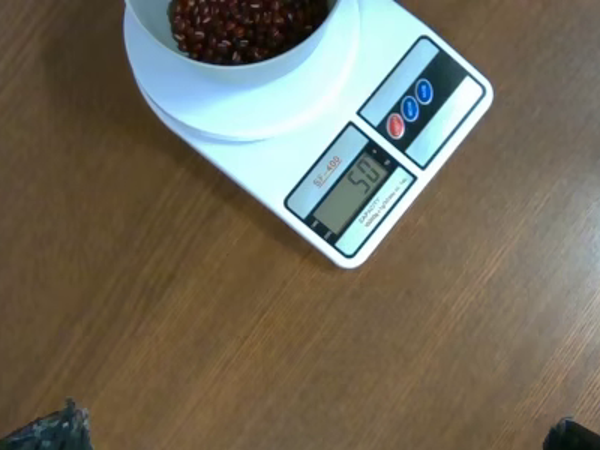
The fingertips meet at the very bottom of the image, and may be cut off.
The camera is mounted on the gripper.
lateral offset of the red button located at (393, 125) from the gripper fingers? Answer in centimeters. About 4.4 centimeters to the right.
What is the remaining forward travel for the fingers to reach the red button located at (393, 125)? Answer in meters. Roughly 0.245 meters ahead of the tips.
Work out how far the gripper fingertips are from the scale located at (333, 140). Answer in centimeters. Close to 23.8 centimeters.
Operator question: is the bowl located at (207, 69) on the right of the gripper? No.
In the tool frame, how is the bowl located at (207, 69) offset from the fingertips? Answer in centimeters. The gripper should go 5.8 centimeters to the left, 5.6 centimeters up and 19.2 centimeters forward.
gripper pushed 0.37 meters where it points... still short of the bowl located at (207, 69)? No.
